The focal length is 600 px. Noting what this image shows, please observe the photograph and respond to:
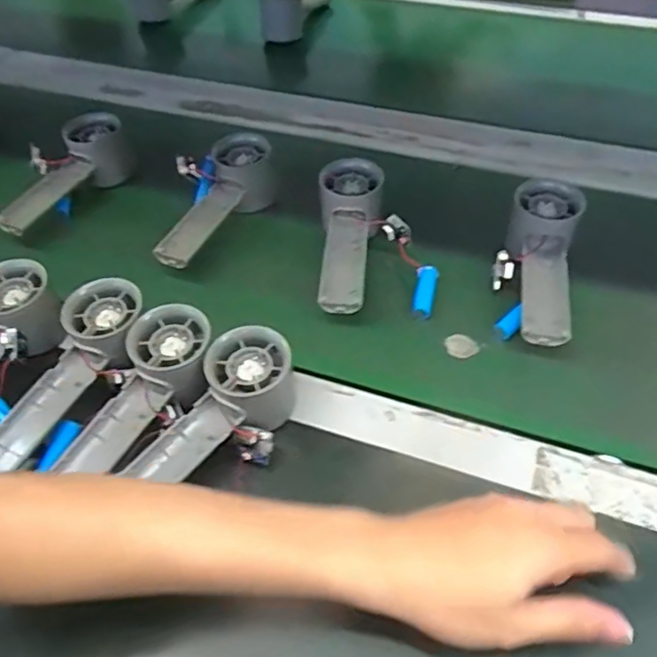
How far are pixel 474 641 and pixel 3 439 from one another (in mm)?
321

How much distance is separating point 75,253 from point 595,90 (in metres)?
0.833

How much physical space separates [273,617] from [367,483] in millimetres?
108

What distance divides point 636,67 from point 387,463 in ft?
2.688

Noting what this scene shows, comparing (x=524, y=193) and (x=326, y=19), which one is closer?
(x=524, y=193)

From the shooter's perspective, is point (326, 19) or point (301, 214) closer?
point (301, 214)

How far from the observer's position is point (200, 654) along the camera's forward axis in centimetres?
34.3

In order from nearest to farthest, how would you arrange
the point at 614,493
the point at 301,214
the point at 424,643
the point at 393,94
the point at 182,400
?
the point at 424,643 → the point at 614,493 → the point at 182,400 → the point at 301,214 → the point at 393,94

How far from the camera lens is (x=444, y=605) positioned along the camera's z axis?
0.295 metres

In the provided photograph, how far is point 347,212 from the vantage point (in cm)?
51.6

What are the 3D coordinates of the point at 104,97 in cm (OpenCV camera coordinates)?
(-27.4, -28.3, 73.1)

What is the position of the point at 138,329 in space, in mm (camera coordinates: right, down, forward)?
(-134, 1, 419)

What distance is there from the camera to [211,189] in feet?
1.812

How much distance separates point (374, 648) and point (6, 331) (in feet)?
1.065

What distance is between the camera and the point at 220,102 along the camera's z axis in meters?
0.715

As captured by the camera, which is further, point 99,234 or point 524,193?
point 99,234

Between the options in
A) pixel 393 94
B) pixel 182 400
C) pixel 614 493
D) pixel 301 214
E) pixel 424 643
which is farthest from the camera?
pixel 393 94

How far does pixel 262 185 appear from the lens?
564 mm

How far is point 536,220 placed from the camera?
50.3cm

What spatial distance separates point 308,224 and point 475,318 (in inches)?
7.40

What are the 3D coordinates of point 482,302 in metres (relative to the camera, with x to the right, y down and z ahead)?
(0.127, -0.022, 0.492)

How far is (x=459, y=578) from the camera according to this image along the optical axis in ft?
0.973

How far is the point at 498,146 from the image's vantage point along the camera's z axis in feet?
2.121
